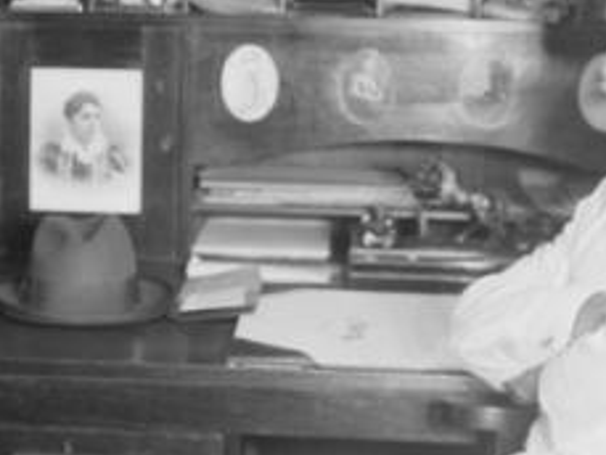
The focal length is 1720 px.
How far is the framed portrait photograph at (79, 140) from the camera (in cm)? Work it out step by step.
Endpoints: (85, 67), (85, 214)
True size ≈ 30.4 cm
Apparent size = 214 - 67 = 147 px
Distance = focal length · true size / apparent size = 1720 · 30.4 / 147 = 355.7 cm
